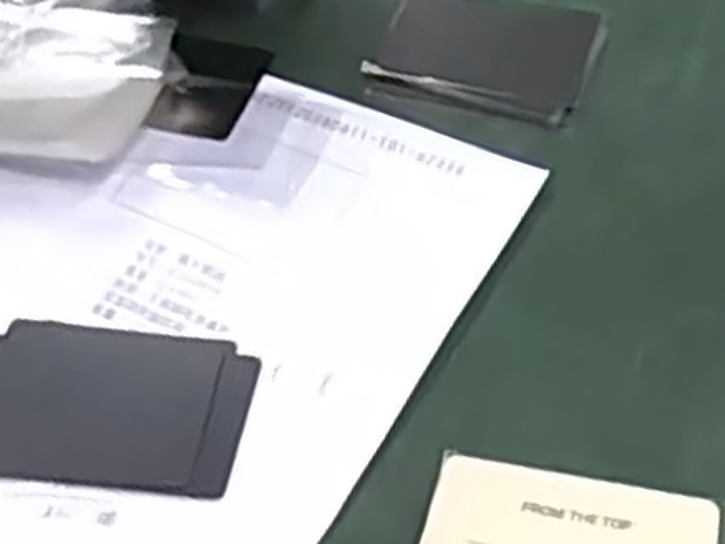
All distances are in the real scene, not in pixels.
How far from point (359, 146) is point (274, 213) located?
4.4cm

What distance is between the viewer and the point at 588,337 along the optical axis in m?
0.396

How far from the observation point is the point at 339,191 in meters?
0.452

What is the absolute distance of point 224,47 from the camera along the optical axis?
0.489 m

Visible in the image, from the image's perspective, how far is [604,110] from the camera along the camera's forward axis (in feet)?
1.502

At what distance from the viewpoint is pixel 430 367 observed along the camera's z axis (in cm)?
39.8

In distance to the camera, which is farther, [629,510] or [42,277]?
[42,277]

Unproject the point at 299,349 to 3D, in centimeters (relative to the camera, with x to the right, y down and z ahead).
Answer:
(-2.2, 2.7, 41.3)

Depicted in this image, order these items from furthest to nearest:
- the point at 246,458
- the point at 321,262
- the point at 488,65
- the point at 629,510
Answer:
1. the point at 488,65
2. the point at 321,262
3. the point at 246,458
4. the point at 629,510

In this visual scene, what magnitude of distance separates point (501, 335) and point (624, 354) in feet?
0.139

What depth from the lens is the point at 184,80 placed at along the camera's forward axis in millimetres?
501

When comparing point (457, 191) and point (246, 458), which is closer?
point (246, 458)

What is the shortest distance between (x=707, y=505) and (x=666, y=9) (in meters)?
0.233

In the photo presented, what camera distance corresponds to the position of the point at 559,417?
0.382m

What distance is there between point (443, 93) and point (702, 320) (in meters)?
0.148

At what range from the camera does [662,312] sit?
0.398 metres

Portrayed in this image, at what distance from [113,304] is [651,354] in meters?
0.193

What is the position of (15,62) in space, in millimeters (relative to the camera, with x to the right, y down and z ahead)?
(-132, -81, 466)

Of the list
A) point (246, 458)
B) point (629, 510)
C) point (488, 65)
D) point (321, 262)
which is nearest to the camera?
point (629, 510)

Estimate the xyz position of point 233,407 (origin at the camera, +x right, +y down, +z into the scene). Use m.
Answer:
(-0.043, 0.046, 0.401)

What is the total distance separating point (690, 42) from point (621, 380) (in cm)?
16.6

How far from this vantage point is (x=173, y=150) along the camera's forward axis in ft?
1.559
